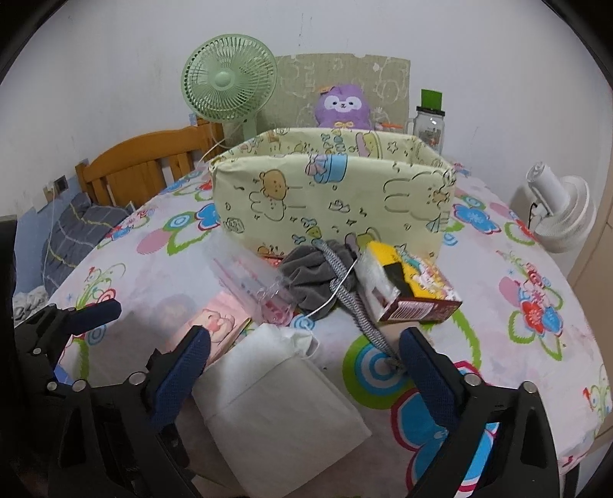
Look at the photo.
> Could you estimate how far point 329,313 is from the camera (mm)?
approximately 171 millimetres
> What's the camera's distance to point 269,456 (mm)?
approximately 80 millimetres
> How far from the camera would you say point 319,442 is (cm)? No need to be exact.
approximately 8 centimetres
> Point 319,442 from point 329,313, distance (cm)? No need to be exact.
approximately 10 centimetres
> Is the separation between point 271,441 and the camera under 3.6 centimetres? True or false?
false
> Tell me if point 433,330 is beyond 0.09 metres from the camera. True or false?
true
